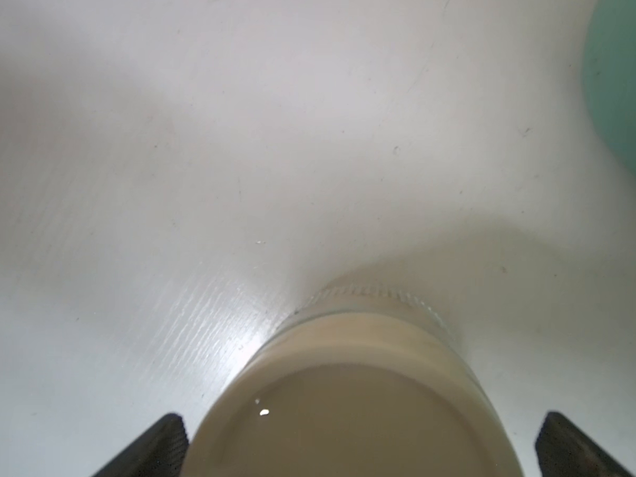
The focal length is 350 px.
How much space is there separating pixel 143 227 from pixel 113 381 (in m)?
0.065

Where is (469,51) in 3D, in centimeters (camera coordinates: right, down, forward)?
(6.4, -7.3, 14.1)

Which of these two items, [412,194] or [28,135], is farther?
[28,135]

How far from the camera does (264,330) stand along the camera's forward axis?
0.157 m

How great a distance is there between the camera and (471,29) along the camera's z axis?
0.460ft

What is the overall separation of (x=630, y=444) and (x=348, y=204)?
5.95 inches

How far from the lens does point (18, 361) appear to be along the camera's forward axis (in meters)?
0.174

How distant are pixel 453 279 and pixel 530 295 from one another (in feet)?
0.107

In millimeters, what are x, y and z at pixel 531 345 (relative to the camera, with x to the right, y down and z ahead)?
(90, 42, 141)

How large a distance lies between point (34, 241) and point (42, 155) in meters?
0.036

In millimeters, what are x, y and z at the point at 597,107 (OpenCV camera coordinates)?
(112, -49, 129)

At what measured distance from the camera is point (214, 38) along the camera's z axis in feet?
0.516

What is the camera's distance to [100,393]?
16.9 centimetres

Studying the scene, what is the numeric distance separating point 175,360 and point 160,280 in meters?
0.033

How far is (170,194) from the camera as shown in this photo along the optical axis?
162 mm

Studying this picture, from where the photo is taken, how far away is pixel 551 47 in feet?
0.443

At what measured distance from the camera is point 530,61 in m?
0.137

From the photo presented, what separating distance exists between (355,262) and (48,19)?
0.167 meters

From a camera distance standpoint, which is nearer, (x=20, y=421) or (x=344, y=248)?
(x=344, y=248)

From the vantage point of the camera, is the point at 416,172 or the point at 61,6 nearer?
the point at 416,172

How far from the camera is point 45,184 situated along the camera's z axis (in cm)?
17.0
